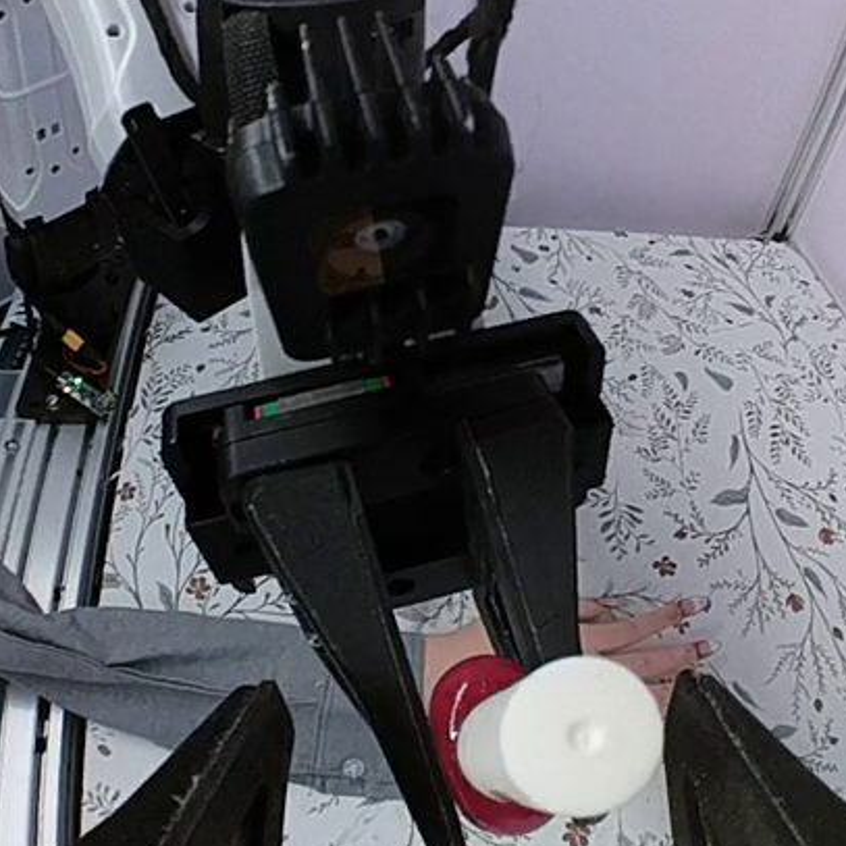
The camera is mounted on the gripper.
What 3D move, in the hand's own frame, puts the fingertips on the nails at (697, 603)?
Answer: Move 14.9 cm right, 23.5 cm down and 25.0 cm forward.
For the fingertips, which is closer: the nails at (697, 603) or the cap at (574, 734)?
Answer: It's the cap.
